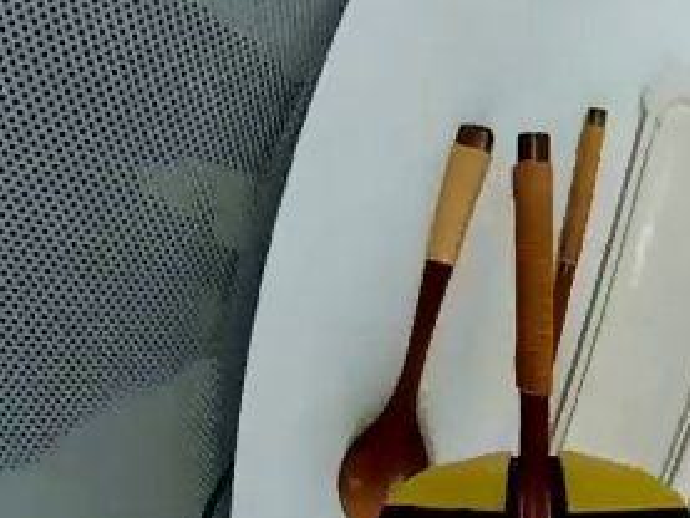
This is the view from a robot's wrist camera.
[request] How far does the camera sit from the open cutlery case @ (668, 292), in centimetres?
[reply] The camera is 17.5 centimetres from the open cutlery case @ (668, 292).
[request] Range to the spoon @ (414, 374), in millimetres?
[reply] I'd say 205 millimetres.
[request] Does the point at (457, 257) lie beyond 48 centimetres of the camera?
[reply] No
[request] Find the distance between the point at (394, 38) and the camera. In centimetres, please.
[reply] Looks like 21.3 centimetres.
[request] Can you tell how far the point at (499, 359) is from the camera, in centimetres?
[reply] Roughly 19.9 centimetres from the viewpoint.
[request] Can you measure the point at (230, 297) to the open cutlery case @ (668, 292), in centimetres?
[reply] roughly 19.9 centimetres
